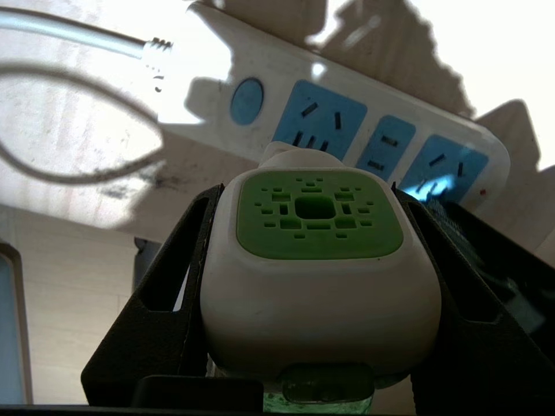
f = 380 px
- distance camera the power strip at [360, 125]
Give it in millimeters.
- The power strip at [360, 125] sits about 168 mm away.
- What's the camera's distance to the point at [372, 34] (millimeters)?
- Somewhere near 176 mm.
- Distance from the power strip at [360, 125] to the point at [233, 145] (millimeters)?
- About 57 mm.
